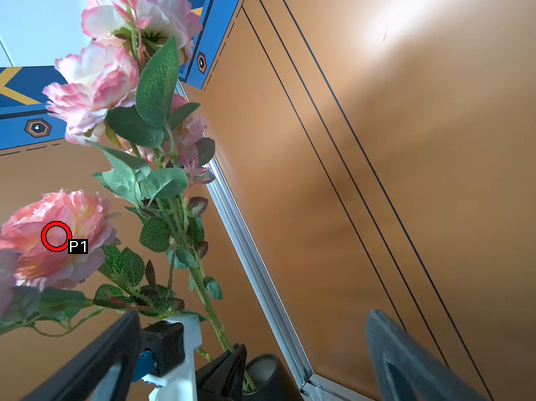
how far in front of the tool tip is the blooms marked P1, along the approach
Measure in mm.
62
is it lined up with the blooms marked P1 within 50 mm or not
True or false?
false
